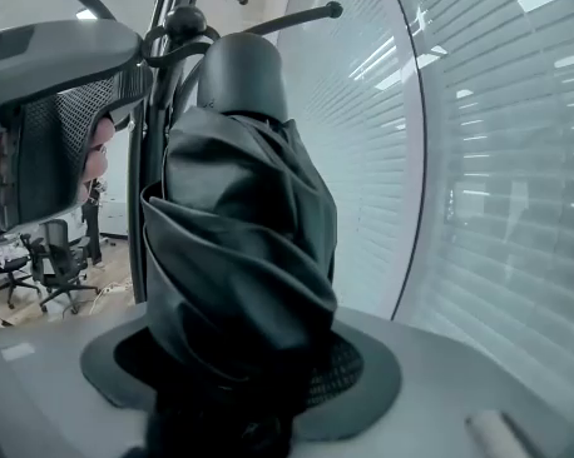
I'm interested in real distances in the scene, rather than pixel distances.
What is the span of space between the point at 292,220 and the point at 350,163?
0.374 m

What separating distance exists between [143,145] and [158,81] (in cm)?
6.8

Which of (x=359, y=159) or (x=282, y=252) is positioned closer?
(x=282, y=252)

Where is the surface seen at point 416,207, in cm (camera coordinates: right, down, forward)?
(17.6, -2.6, 24.1)

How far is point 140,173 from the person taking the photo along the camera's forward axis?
0.148m

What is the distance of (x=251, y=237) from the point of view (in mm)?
65

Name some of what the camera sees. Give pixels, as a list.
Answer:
- folded black fabric umbrella (236,219)

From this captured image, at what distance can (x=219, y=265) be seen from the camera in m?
0.061

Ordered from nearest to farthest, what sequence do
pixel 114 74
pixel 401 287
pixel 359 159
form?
pixel 114 74 < pixel 401 287 < pixel 359 159

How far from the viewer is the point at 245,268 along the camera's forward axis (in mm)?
62

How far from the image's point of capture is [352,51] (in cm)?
30.5

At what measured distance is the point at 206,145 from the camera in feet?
0.210

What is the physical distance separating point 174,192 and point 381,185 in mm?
320

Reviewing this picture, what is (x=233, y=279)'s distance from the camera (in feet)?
0.202

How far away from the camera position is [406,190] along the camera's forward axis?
255 millimetres

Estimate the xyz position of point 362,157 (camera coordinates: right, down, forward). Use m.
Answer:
(0.150, -0.135, 0.350)

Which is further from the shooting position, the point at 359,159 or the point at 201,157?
the point at 359,159

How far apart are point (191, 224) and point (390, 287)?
31.6cm
